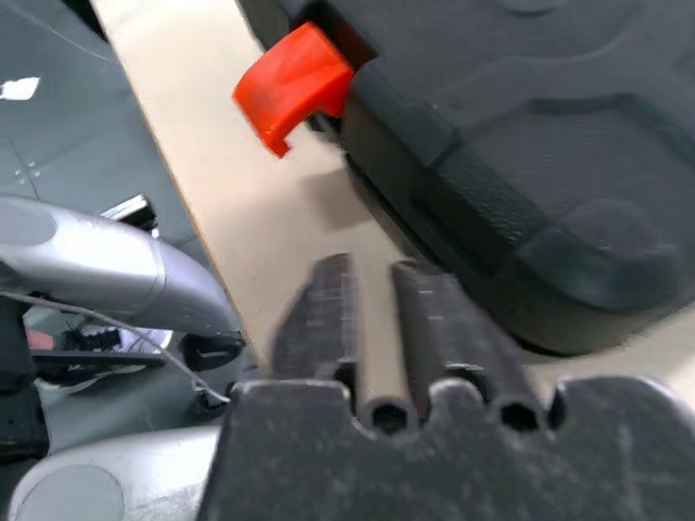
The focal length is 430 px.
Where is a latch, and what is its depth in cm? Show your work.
Location: (293, 81)
Edge pixels: (250, 123), (341, 55)
Size in the image = √((341 − 250)² + (123 − 55)²) = 114 px
True size ≈ 3.7 cm
Distance from the camera = focal length × true size / size in the image = 430 × 3.7 / 114 = 14.0 cm
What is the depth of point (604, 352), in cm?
14.7
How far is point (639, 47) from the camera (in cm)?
12.9
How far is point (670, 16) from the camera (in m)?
0.135
